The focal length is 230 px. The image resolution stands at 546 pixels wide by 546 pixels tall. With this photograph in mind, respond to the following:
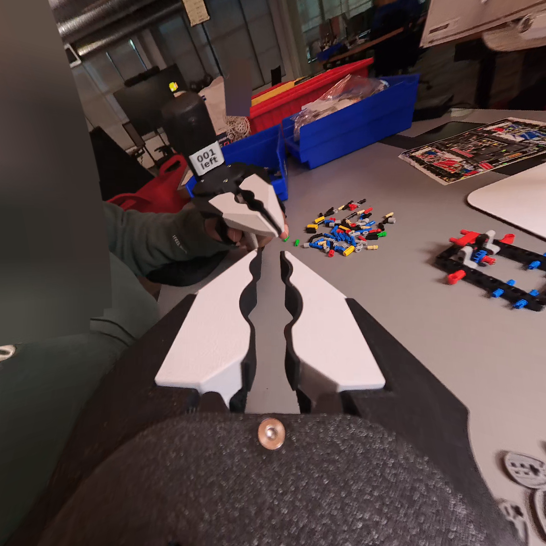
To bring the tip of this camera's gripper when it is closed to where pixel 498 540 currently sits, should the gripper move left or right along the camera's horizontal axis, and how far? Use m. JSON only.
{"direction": "right", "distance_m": 0.039}

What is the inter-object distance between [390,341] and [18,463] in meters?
0.240

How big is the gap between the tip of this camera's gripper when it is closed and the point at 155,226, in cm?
32.8

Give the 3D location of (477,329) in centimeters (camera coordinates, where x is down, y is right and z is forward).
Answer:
(4.7, 17.2, 19.2)

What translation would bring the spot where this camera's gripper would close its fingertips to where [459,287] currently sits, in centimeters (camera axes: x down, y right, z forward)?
(2.8, 18.3, 7.1)

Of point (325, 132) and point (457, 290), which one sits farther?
point (325, 132)

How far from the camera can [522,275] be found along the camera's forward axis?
8.31 inches

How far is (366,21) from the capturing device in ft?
11.450

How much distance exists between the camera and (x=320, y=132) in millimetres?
528

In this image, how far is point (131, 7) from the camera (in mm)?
3988

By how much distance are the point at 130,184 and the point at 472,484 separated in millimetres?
1413

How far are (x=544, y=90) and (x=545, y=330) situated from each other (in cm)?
219.1

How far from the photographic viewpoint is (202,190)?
0.267m

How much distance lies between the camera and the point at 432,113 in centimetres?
55.4

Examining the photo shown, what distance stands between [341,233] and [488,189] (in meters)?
0.196

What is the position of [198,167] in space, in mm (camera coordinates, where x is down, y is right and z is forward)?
(-130, -91, 283)

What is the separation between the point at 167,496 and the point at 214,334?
4.1 centimetres

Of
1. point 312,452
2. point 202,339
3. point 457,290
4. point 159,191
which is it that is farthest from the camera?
point 159,191

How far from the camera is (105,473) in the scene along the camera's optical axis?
44 mm

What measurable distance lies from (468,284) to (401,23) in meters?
3.740

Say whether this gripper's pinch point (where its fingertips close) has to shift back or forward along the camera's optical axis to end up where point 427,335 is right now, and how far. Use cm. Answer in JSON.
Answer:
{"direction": "forward", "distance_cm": 4.9}

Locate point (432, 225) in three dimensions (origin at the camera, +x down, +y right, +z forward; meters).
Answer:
(-0.062, 0.208, 0.299)

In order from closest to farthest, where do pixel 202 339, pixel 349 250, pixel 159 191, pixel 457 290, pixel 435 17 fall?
1. pixel 202 339
2. pixel 457 290
3. pixel 349 250
4. pixel 435 17
5. pixel 159 191

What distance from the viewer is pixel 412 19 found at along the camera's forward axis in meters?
2.444

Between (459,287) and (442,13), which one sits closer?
(459,287)

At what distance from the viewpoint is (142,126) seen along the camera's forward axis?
14.561ft
